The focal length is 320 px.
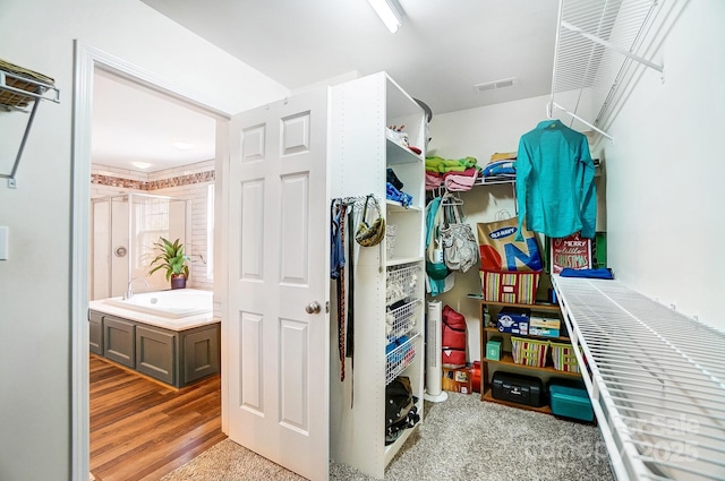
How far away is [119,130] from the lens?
348 centimetres

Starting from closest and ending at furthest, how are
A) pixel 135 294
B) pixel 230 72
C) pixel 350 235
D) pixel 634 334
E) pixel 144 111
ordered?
1. pixel 634 334
2. pixel 350 235
3. pixel 230 72
4. pixel 144 111
5. pixel 135 294

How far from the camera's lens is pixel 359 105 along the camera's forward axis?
1806 mm

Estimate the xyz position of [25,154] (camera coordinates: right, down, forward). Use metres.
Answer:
(-1.34, -0.34, 1.27)

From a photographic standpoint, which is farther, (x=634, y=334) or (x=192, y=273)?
(x=192, y=273)

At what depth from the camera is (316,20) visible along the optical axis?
1811 mm

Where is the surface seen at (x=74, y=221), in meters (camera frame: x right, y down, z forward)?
(-1.25, -0.08, 1.39)

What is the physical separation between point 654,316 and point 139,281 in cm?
574

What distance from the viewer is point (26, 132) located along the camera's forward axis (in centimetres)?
121

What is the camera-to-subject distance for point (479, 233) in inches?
103

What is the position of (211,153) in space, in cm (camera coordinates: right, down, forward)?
(-209, -120, 441)

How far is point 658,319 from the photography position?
0.98m

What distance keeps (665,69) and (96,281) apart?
6.13 meters

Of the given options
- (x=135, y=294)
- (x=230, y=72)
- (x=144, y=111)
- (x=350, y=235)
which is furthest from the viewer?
(x=135, y=294)

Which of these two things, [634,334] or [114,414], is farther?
[114,414]

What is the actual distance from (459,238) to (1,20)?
106 inches

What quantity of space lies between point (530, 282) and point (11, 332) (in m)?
2.88

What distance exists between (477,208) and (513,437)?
180 cm

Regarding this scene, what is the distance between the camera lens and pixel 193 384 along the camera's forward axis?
9.41ft

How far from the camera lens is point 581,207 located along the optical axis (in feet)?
7.23

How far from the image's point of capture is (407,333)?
2129 millimetres

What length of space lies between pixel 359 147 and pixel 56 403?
1814 millimetres
